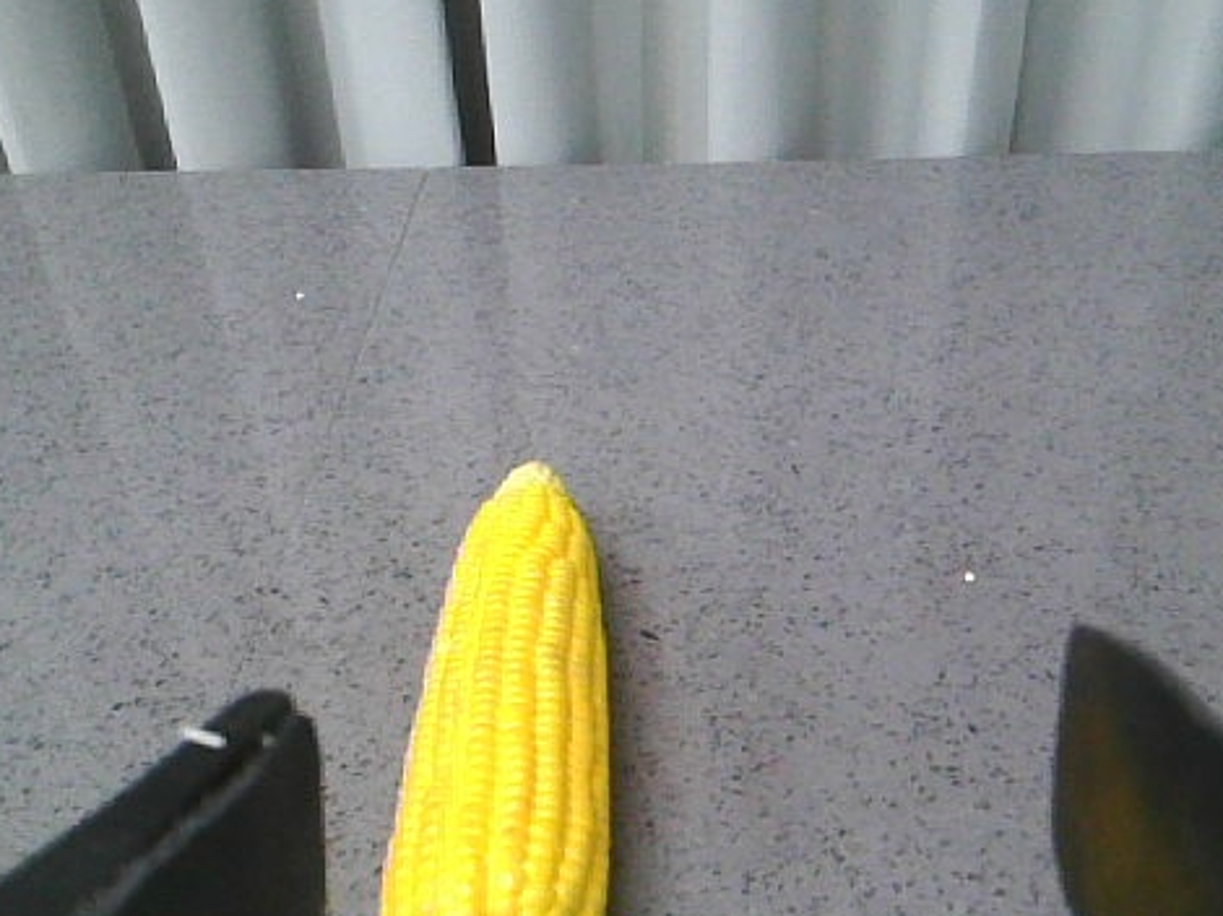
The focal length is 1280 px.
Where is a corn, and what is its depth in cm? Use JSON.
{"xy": [498, 867], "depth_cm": 27.7}
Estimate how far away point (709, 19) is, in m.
0.66
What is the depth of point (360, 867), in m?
0.33
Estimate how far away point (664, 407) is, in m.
0.50
